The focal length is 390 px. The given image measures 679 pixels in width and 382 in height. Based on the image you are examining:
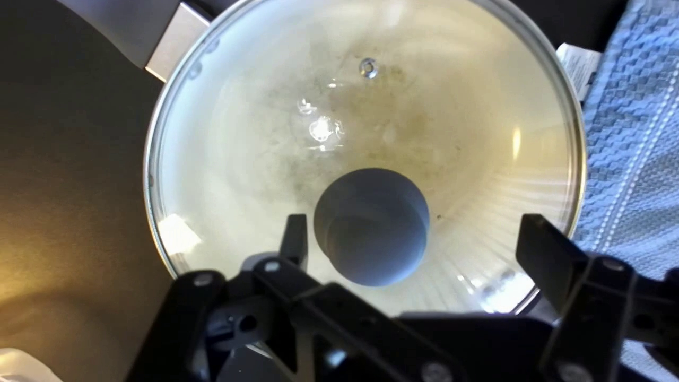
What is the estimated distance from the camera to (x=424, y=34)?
0.266 meters

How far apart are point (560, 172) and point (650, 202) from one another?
0.137 m

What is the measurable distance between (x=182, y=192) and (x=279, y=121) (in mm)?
86

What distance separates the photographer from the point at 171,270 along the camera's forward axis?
10.85 inches

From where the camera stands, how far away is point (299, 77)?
0.919 ft

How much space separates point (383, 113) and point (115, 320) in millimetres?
312

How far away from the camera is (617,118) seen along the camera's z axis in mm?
294

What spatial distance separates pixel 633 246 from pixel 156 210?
0.388 m

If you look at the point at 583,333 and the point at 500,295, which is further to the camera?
the point at 500,295

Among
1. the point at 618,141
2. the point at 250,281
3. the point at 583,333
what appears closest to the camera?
the point at 583,333

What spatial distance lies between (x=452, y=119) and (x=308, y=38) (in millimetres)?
121

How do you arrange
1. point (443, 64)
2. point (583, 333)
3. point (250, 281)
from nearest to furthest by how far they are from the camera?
point (583, 333)
point (250, 281)
point (443, 64)

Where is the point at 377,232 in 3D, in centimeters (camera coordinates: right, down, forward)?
(1.8, 2.0, 19.4)

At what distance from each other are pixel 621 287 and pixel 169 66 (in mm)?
238

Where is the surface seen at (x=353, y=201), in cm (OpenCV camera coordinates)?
(0.6, 0.5, 19.8)

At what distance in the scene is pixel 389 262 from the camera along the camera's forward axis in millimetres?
196

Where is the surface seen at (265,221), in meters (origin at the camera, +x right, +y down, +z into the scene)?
(-0.062, 0.024, 0.321)

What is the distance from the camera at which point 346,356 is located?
82 mm

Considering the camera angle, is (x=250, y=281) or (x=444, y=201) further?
(x=444, y=201)

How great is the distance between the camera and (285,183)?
312 millimetres

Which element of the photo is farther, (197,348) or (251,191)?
(251,191)

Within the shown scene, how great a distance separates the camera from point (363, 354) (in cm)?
7.7

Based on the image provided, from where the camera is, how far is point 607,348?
3.01 inches
